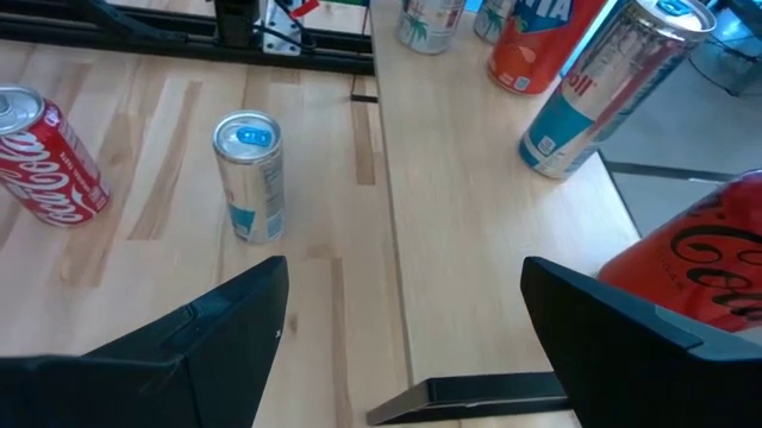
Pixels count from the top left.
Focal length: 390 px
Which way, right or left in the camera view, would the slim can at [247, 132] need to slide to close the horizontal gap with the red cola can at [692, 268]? Right.
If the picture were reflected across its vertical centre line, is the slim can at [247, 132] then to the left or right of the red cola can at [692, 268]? Right.
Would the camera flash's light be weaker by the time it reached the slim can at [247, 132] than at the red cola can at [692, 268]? Yes.
